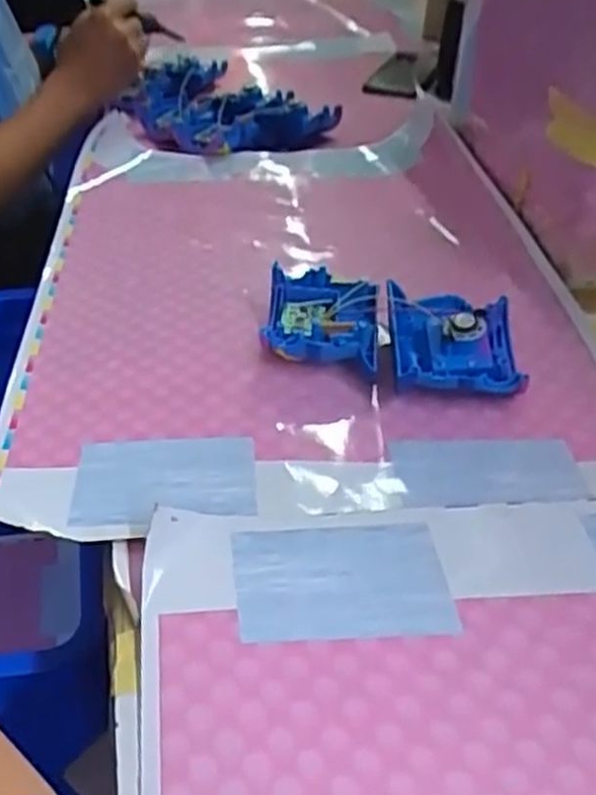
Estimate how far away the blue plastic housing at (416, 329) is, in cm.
54.4
